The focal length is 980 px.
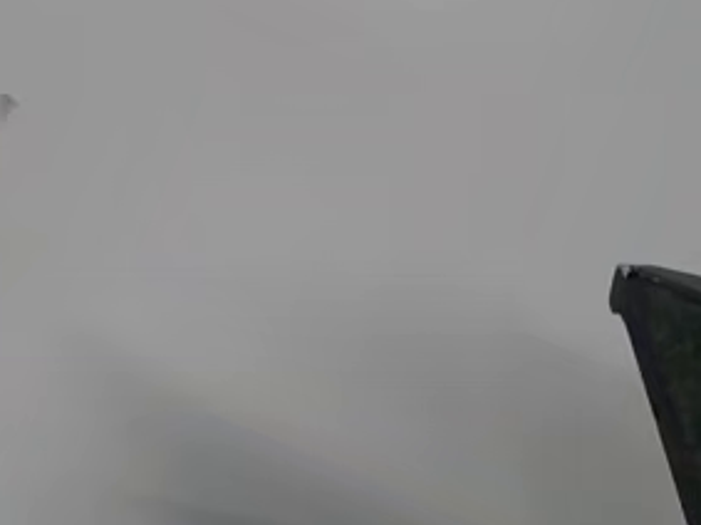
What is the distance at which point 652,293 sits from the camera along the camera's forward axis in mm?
106

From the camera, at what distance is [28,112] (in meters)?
0.179

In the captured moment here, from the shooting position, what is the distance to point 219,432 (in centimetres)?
14.8

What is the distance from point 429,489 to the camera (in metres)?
0.145

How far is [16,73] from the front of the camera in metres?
0.182

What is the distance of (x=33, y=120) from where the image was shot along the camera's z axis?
0.179 metres

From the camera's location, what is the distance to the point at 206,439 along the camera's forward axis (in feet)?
0.482
